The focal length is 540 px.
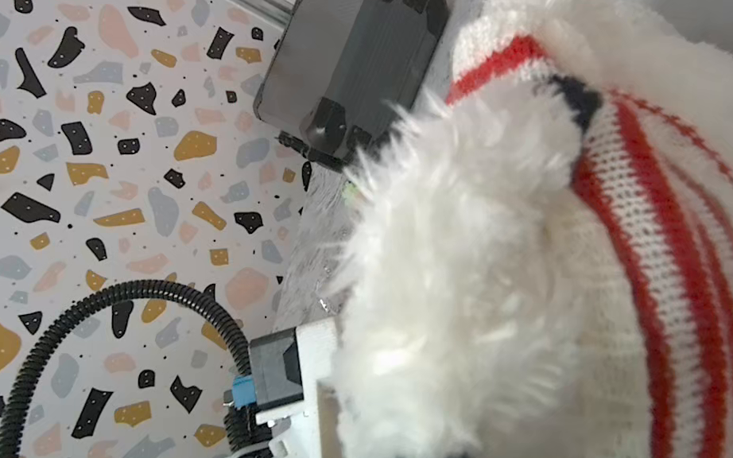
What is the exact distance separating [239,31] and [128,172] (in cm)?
27.2

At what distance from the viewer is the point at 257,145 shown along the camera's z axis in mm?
864

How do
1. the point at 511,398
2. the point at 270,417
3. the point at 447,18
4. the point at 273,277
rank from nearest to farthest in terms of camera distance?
1. the point at 511,398
2. the point at 270,417
3. the point at 447,18
4. the point at 273,277

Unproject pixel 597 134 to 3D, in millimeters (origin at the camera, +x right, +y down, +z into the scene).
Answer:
(47, -18, 103)

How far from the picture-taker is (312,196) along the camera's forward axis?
2.620ft

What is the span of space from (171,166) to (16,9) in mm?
267

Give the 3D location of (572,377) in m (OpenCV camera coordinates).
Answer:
(0.034, 0.022, 0.088)

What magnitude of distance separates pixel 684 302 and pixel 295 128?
1.874 feet

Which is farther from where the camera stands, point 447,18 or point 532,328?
point 447,18

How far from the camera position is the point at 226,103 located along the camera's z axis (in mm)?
850

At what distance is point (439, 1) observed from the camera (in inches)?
22.61

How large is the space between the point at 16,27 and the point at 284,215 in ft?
1.375

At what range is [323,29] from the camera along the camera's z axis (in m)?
0.661

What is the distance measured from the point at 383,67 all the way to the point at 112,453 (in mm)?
550

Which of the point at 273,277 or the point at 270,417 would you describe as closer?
the point at 270,417

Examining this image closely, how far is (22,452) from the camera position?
0.696m

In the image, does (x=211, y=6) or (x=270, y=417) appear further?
(x=211, y=6)

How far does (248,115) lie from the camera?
2.829ft

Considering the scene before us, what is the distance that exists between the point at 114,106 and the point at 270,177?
0.762ft

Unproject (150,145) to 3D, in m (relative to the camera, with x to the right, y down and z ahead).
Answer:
(-0.301, -0.116, 0.797)

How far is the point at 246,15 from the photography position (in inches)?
34.62

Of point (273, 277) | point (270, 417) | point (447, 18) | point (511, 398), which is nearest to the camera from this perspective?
point (511, 398)

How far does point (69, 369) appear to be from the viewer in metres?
0.724
